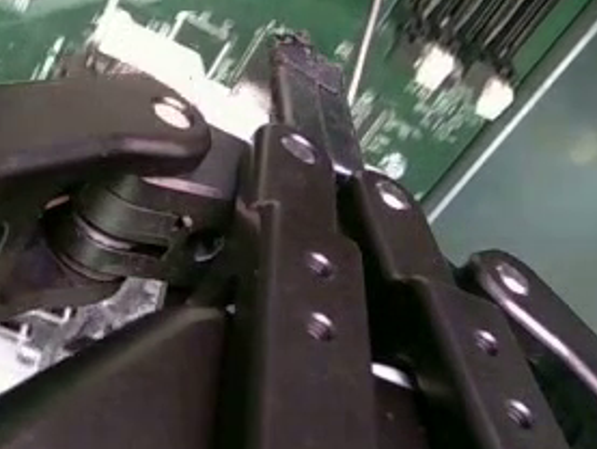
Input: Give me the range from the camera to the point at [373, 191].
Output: 13.2 centimetres
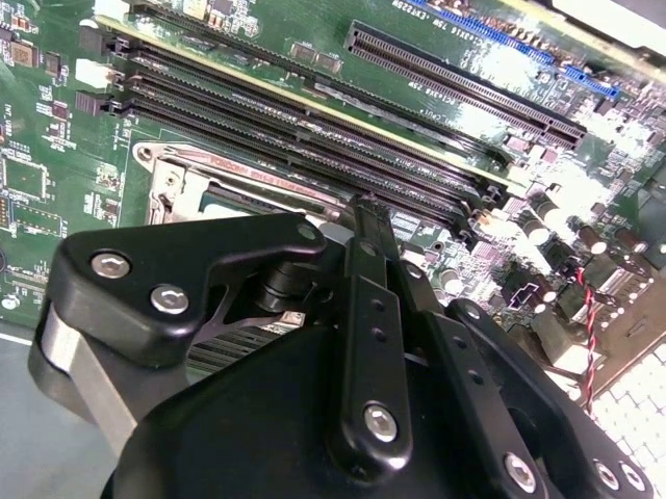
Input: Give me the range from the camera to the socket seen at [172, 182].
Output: 16.0 centimetres
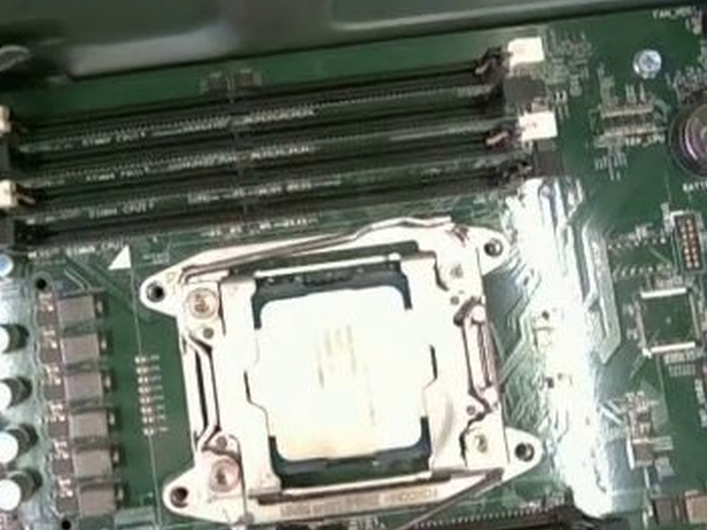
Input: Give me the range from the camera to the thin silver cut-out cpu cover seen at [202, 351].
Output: 21.2 centimetres
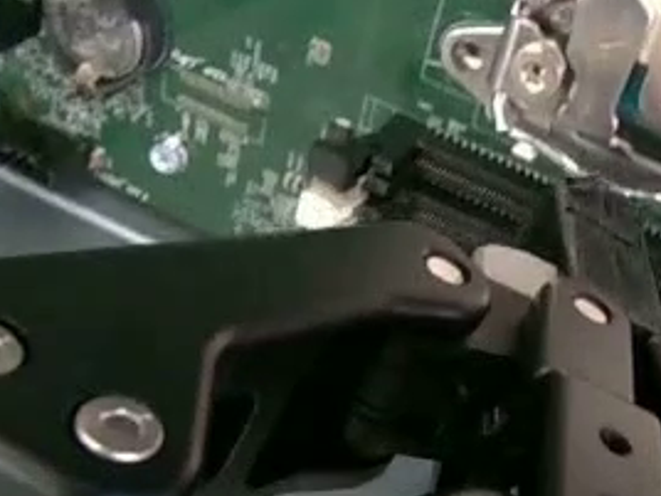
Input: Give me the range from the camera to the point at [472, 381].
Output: 11.5 centimetres
